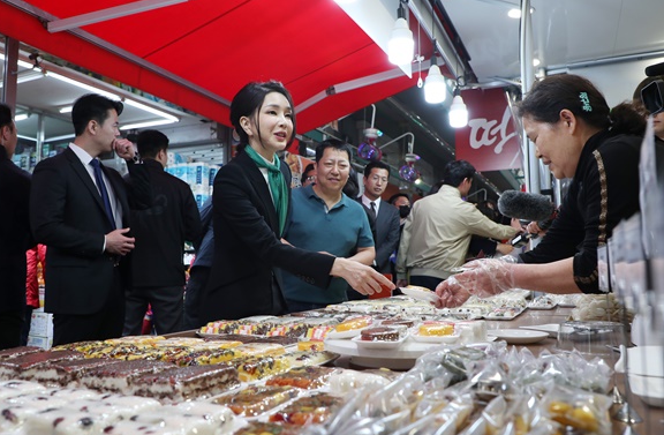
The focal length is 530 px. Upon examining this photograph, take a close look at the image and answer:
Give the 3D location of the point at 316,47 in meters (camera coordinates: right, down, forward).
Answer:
(-0.12, -1.35, 4.21)

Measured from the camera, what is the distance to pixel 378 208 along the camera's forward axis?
15.8 feet

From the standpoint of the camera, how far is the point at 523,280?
1.73 meters

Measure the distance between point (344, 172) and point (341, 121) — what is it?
663cm

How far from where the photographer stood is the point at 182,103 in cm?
417

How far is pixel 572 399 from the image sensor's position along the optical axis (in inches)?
28.5

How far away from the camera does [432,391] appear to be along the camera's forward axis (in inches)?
32.8

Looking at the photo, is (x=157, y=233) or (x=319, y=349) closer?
(x=319, y=349)

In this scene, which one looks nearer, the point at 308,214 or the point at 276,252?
the point at 276,252

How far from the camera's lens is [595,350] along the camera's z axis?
1.22 metres

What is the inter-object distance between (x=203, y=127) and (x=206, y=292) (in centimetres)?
334

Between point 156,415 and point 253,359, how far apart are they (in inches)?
17.4

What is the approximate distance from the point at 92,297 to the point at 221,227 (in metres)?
0.79

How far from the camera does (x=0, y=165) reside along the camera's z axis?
2.72 m

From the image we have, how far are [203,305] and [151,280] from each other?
132cm

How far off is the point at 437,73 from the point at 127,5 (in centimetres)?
244

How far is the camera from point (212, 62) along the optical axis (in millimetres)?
3908

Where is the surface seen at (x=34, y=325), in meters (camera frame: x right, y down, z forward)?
(-2.63, 0.95, 4.62)

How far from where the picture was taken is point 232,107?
2302 mm

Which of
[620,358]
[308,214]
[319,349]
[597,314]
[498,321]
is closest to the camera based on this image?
[620,358]

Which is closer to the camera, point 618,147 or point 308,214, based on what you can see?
point 618,147

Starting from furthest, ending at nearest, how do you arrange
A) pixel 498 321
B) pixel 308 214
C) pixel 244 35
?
pixel 244 35
pixel 308 214
pixel 498 321

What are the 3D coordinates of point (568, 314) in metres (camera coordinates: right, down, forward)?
(1.05, 0.43, 2.34)
